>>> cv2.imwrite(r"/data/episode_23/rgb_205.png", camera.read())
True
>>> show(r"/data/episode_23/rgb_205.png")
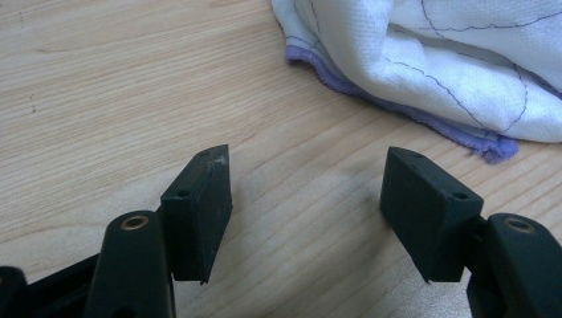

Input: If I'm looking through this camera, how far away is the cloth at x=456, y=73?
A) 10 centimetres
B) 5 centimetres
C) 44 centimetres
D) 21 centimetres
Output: A
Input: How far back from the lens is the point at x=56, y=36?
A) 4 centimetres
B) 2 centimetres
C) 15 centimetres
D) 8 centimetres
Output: C
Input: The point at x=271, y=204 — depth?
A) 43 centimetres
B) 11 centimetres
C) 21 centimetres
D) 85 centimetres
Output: B
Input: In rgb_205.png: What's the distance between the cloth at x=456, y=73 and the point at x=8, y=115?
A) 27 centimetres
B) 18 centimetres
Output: B
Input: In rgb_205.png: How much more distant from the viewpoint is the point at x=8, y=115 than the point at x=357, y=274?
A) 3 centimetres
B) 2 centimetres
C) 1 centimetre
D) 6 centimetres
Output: A
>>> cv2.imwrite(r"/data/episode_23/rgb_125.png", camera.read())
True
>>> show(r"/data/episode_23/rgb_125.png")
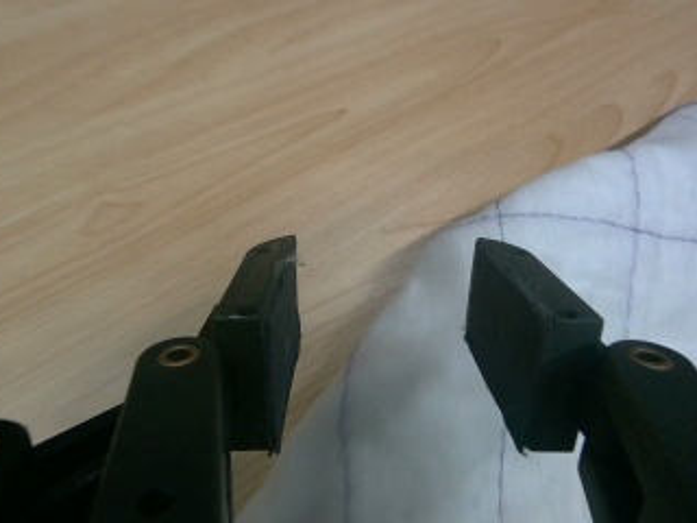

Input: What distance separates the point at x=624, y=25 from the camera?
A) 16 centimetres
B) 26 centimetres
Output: B
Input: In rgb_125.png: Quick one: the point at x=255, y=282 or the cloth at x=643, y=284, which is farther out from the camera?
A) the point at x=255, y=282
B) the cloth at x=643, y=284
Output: B
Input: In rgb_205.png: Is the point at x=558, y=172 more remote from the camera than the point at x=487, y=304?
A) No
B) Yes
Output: B
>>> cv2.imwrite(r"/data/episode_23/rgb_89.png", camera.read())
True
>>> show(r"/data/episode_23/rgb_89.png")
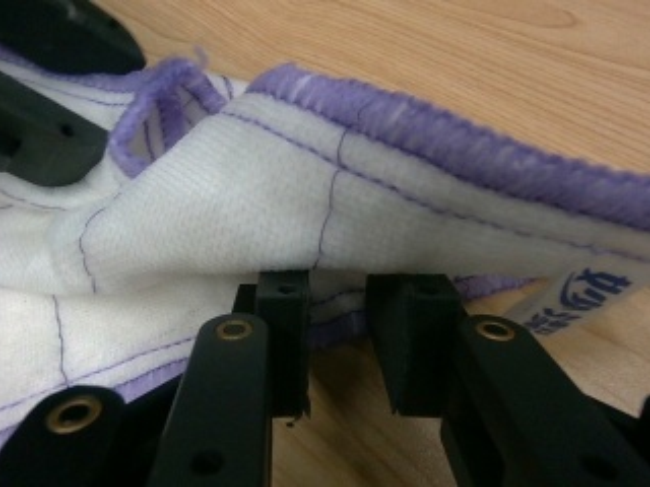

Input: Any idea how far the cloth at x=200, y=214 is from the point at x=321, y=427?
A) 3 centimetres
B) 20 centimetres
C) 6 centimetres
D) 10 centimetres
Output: C
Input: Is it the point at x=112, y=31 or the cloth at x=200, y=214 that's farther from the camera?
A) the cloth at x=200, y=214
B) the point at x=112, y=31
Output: B
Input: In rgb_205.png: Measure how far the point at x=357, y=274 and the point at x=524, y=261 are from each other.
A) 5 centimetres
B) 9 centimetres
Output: A
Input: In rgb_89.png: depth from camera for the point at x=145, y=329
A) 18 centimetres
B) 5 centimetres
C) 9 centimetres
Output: C
